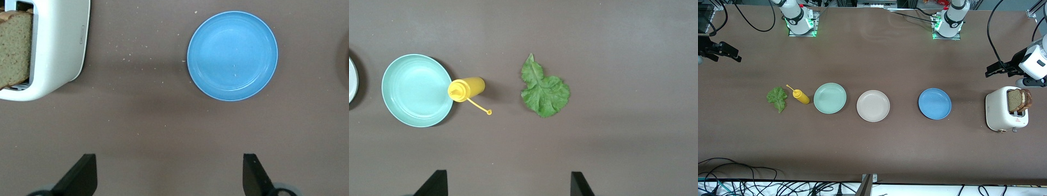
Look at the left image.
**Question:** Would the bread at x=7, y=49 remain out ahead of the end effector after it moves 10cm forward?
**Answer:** yes

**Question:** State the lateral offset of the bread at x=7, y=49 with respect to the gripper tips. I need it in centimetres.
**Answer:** The sideways correction needed to align the end effector with the bread at x=7, y=49 is 23.9cm left.

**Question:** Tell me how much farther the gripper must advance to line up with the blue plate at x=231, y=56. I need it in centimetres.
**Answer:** For the fingertips to be even with the blue plate at x=231, y=56, the arm must advance 39.4cm.

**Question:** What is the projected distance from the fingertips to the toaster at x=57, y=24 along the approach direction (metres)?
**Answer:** Ignoring sideways offset, the toaster at x=57, y=24 is ahead of the fingertips along the gripper's axis by 0.232m.

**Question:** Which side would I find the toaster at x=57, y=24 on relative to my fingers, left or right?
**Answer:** In this image, the toaster at x=57, y=24 sits on the gripper's left.

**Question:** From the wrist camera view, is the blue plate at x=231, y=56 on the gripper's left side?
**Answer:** no

